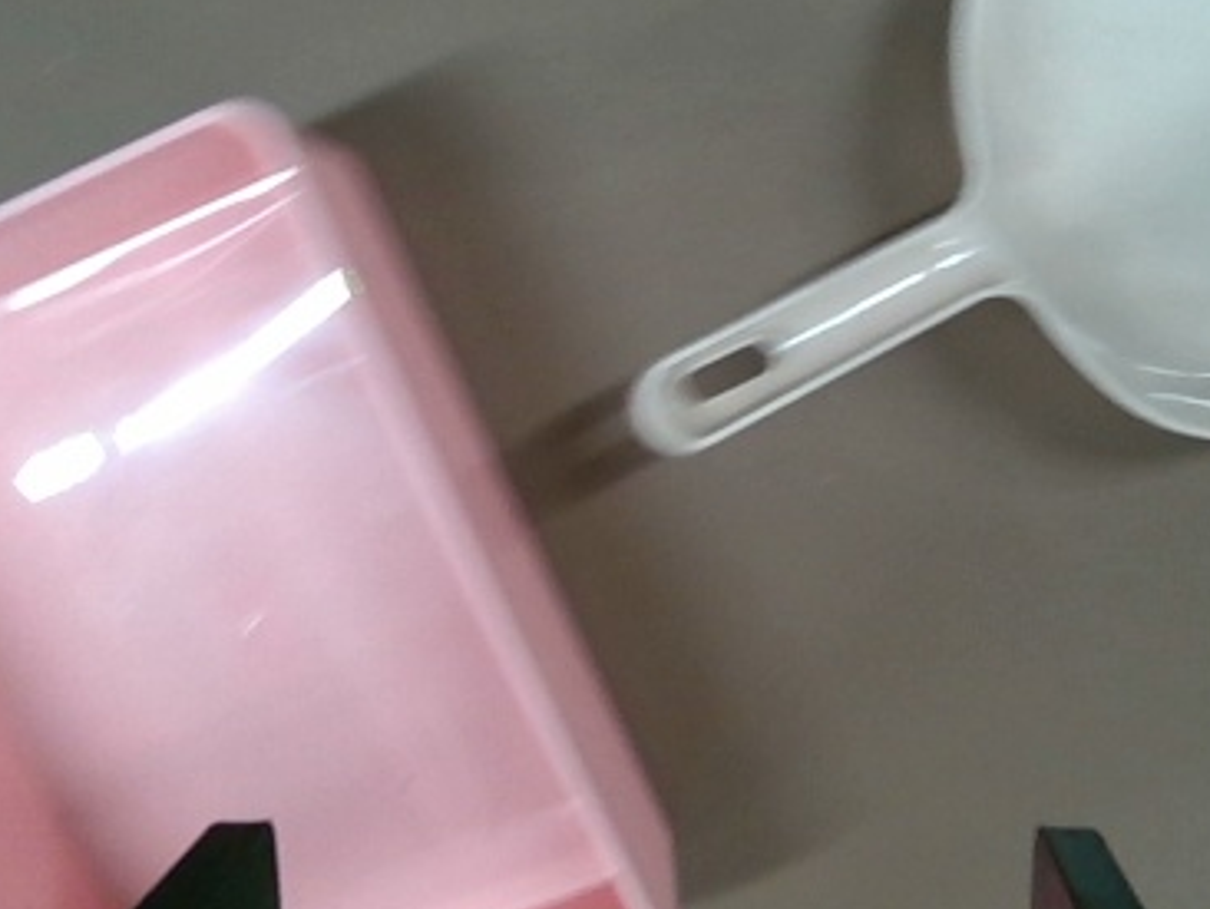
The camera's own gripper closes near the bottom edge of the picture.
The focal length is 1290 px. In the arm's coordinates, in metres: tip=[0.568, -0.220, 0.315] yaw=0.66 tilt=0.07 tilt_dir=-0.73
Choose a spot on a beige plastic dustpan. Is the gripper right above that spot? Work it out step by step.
Beige plastic dustpan: pixel (1198, 190)
Spot straight below the gripper: (696, 455)
Gap right in the picture ≈ 0.181 m
Gap up in the picture ≈ 0.095 m
Picture right, in the arm's axes = (cos(yaw), sin(yaw)) = (cos(0.66), sin(0.66)) = (0.790, 0.613)
Picture up, in the arm's axes = (-sin(yaw), cos(yaw)) = (-0.613, 0.790)
Move = gap right × picture right + gap up × picture up = 0.181 × (0.790, 0.613) + 0.095 × (-0.613, 0.790) = (0.085, 0.186) m
New position = tip + move = (0.568, -0.220) + (0.085, 0.186) = (0.653, -0.034) m
Length of the move = √(0.085² + 0.186²) = 0.205 m
Lined up (within 0.02 m)? 0.205 ≥ 0.02, so no
